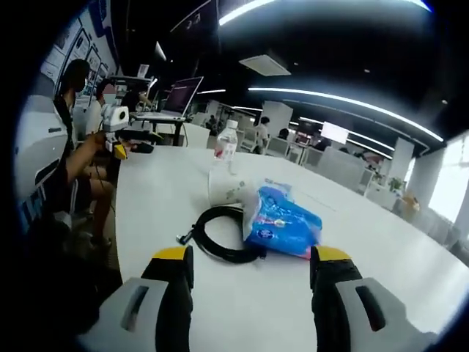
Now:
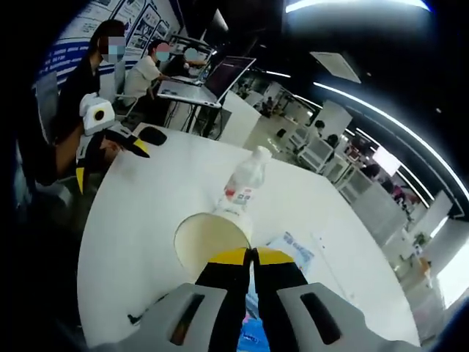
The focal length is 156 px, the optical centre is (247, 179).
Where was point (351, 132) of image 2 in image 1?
[296, 123]
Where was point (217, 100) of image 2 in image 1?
[181, 115]
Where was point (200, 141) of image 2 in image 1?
[177, 149]
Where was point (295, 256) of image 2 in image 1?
[279, 188]
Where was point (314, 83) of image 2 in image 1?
[249, 89]
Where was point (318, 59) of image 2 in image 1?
[247, 65]
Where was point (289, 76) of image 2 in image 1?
[224, 90]
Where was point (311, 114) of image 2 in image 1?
[253, 119]
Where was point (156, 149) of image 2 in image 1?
[149, 155]
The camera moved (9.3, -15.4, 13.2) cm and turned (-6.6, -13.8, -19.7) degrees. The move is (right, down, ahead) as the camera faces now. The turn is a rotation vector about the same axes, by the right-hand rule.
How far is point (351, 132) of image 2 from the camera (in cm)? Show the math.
In image 1: (296, 123)
Lens distortion: too large to triangulate
Depth ≈ 413.2 cm
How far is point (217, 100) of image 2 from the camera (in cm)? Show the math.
In image 1: (181, 115)
Lens distortion: too large to triangulate
Depth ≈ 56.2 cm
